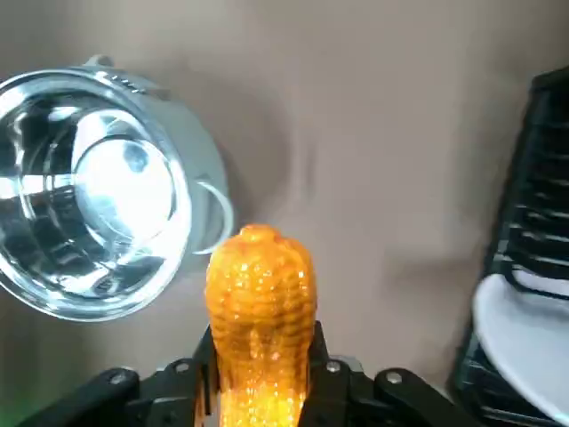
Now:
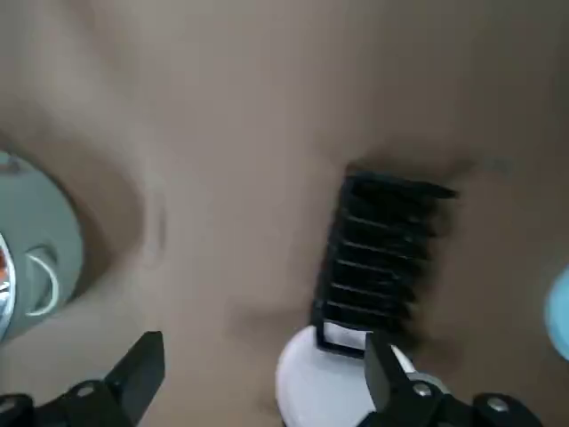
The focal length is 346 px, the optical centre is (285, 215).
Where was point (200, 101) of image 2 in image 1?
[357, 17]
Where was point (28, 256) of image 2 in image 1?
[200, 184]
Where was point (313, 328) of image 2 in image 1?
[499, 276]
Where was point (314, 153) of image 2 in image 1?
[492, 67]
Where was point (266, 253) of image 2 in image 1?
[431, 191]
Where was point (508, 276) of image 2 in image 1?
out of view
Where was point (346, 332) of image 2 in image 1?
[541, 278]
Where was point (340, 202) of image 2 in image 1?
[526, 123]
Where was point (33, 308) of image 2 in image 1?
[198, 247]
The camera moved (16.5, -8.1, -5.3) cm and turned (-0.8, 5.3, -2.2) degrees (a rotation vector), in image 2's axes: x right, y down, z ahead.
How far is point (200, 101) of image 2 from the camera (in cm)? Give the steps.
Same point in image 1: (357, 17)
Lens distortion: small
Without the rotation = (357, 17) rotated by (0.8, -5.3, 2.2) degrees = (332, 16)
Parallax in x = 332 - 200 = 132 px
Pixels from centre = 332 - 285 = 47 px
Depth = (focal length · move right - pixels from centre · move ahead) / parallax = (346 · 16.5 - 47 · (-5.3)) / 132 = (5709 - (-249.1)) / 132 = 5958.1 / 132 = 45.1 cm
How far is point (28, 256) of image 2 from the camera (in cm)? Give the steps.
Same point in image 1: (200, 184)
Lens distortion: small
Without the rotation = (200, 184) rotated by (0.8, -5.3, 2.2) degrees = (166, 174)
Parallax in x = 166 - 28 = 138 px
Pixels from centre = 166 - 285 = -119 px
Depth = (focal length · move right - pixels from centre · move ahead) / parallax = (346 · 16.5 - (-119) · (-5.3)) / 138 = (5709 - 630.7) / 138 = 5078.3 / 138 = 36.8 cm
